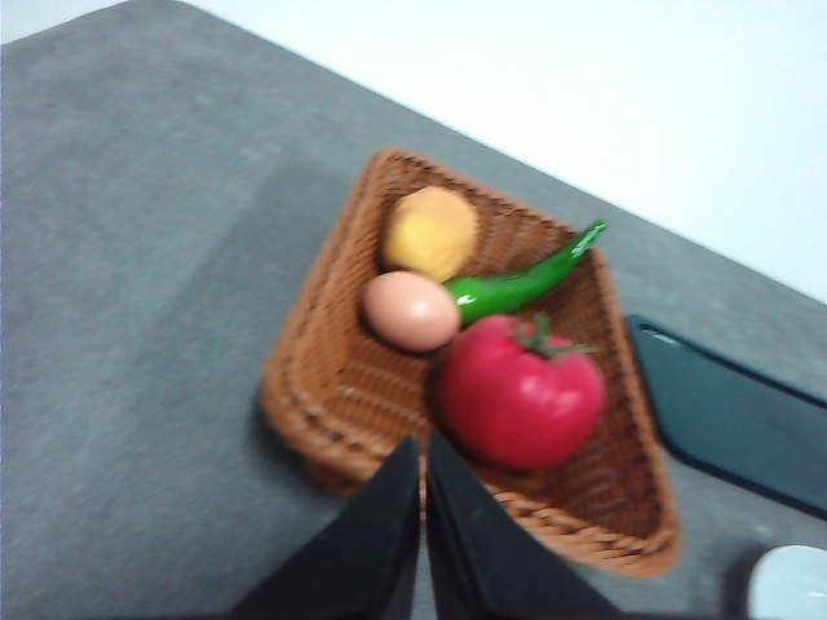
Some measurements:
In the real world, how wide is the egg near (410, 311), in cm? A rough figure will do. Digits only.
6
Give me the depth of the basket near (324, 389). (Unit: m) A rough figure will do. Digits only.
0.30
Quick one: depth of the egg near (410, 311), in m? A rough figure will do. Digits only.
0.33
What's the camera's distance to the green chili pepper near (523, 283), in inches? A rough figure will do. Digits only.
16
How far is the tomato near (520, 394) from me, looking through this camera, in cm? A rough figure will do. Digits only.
27
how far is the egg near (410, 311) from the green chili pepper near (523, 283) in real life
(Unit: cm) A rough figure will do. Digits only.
12
